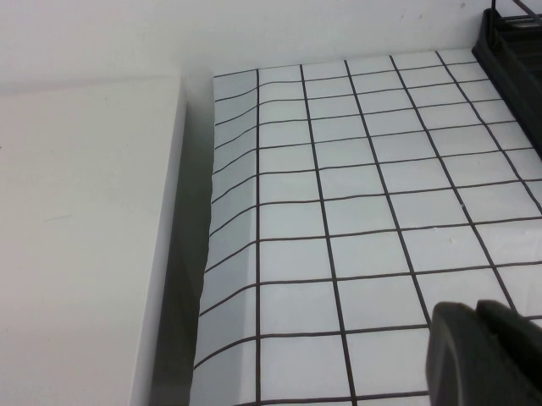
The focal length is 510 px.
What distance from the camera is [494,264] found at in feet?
1.141

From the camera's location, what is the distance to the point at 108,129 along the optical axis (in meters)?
0.534

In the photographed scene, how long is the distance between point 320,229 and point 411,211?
71 mm

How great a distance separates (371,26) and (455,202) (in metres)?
0.270

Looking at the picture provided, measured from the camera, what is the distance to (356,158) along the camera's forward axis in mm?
456

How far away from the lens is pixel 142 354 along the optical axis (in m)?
0.324

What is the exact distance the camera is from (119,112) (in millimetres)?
561

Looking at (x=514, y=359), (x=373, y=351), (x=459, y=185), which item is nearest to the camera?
(x=514, y=359)

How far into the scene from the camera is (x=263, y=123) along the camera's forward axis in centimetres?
51.6

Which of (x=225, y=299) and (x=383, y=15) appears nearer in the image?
(x=225, y=299)

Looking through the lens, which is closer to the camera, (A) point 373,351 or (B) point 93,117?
(A) point 373,351

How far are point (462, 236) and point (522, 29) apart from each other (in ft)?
1.045

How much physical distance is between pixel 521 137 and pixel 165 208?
0.314 m

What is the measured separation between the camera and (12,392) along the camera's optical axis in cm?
30.5

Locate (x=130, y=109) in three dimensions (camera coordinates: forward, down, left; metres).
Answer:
(0.564, -0.107, 0.155)

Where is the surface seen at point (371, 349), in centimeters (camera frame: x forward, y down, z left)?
(30.6, 8.4, -5.8)

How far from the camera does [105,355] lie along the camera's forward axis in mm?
320

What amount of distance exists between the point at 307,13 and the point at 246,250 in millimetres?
313

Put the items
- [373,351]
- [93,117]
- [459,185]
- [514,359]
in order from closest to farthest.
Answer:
1. [514,359]
2. [373,351]
3. [459,185]
4. [93,117]

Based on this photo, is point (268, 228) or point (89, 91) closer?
point (268, 228)

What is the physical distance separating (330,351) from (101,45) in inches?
17.67

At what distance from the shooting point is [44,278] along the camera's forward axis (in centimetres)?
37.7

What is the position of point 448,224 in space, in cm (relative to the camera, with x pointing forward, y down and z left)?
(38.0, 1.2, -12.9)
